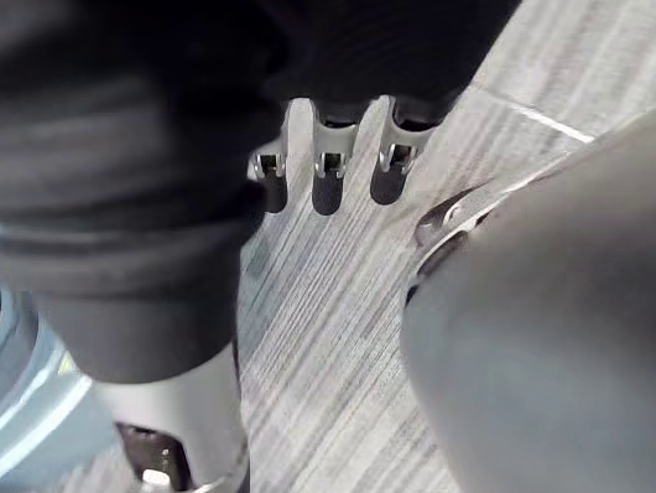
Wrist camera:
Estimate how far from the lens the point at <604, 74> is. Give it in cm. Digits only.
53.1
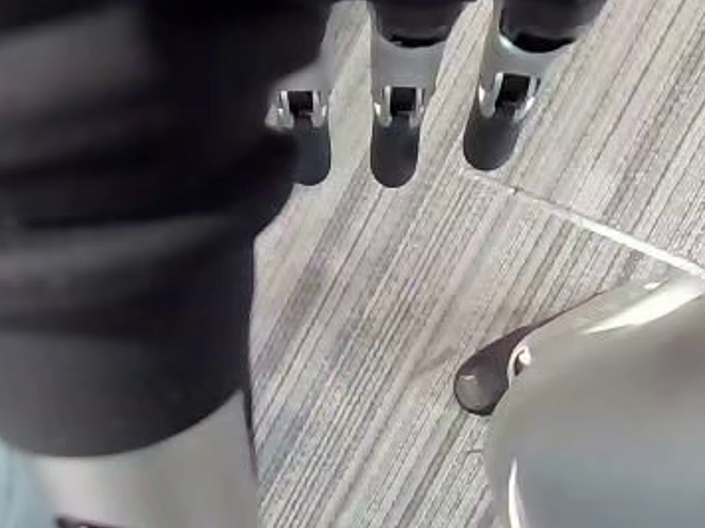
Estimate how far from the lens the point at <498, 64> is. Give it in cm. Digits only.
14.6
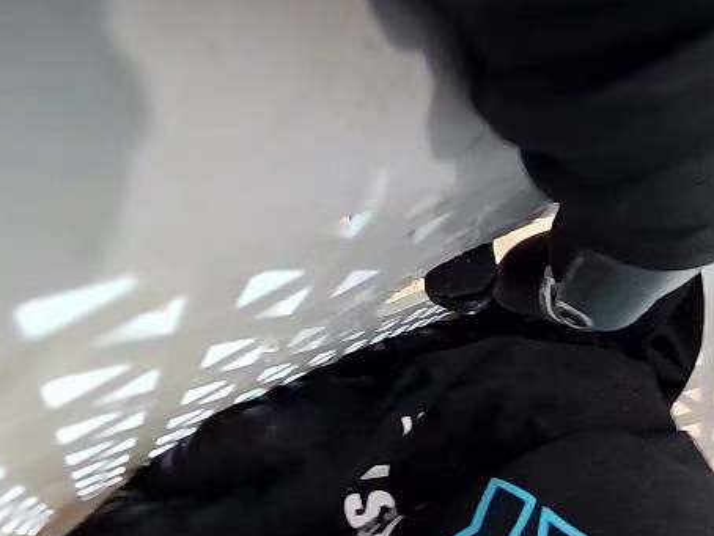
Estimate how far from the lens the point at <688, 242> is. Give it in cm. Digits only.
6.6
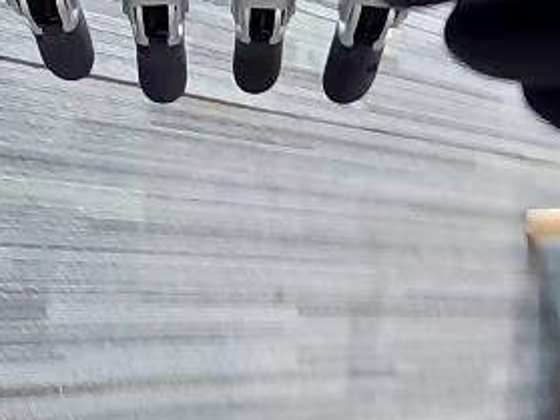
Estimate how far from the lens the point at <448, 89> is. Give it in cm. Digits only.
88.9
